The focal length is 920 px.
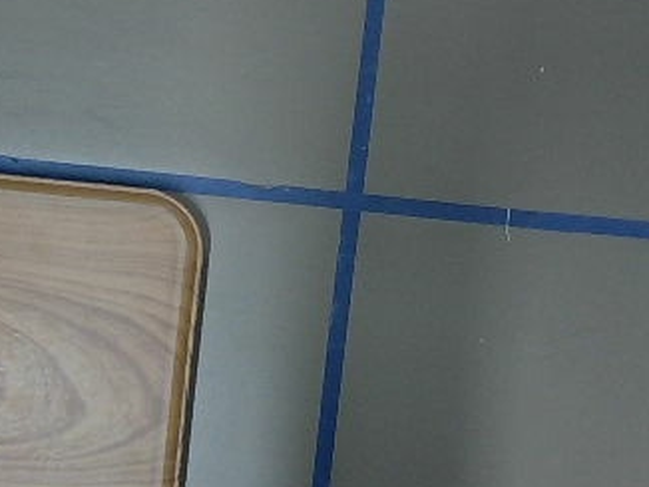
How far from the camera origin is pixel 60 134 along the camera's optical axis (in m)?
0.50

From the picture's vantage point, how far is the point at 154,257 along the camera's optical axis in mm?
513

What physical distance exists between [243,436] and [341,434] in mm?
56

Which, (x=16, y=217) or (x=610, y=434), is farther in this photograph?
(x=610, y=434)

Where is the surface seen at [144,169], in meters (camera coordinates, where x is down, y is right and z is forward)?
(-0.041, -0.101, 0.511)

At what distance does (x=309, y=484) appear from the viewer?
53.5 cm

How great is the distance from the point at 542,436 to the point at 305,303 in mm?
155

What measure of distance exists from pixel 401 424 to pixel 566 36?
0.778ft

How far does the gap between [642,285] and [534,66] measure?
138mm

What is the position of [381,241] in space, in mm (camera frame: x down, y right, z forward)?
(-1, 31, 527)

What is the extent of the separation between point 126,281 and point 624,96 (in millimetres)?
298

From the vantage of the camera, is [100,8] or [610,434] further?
[610,434]

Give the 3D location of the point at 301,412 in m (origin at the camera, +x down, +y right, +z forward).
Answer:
(0.096, -0.014, 0.531)

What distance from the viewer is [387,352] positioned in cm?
53.3

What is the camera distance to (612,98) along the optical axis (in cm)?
53.4

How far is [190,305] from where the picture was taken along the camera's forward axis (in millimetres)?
518

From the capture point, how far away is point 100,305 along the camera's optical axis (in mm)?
513

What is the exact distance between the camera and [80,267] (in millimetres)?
510

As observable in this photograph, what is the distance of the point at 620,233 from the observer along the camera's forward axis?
540mm

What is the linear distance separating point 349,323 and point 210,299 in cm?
8.0
